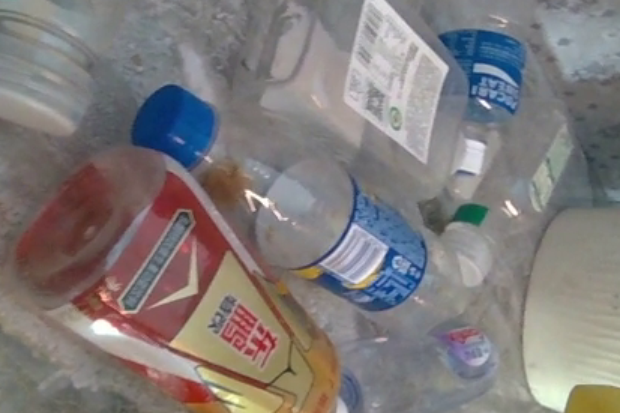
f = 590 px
Operator: Order the red-and-gold label at 182,302 and the blue label at 380,265 by distance to the camera: which is closest?
Robot: the red-and-gold label
Operator: Tell me the width of the red-and-gold label at 182,302 in the real world. (in centimeters)
Robot: 5.5 cm
Operator: What's the distance between the blue label at 380,265 and the red-and-gold label at 182,302? (in centimeters)
Robot: 12.8 cm
